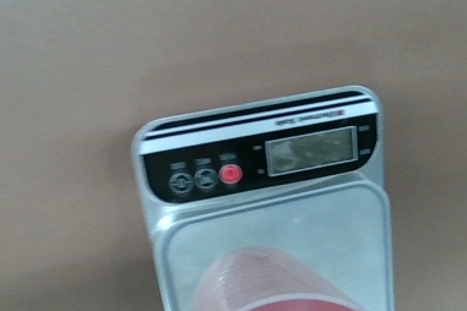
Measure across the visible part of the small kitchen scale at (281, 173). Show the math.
Physical size ≈ 14.5 cm
Edge pixels: (150, 239), (389, 206)
Apparent size = √((389 − 150)² + (239 − 206)²) = 241 px
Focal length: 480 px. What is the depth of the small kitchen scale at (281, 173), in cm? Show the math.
Depth = focal length × physical size ÷ apparent size = 480 × 14.5 ÷ 241 = 28.9 cm
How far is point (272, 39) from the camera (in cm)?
27.0
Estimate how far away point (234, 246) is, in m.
0.279
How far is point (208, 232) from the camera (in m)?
0.274
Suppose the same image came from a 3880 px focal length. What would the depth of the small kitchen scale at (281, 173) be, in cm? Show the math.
Depth = focal length × physical size ÷ apparent size = 3880 × 14.5 ÷ 241 = 233.4 cm
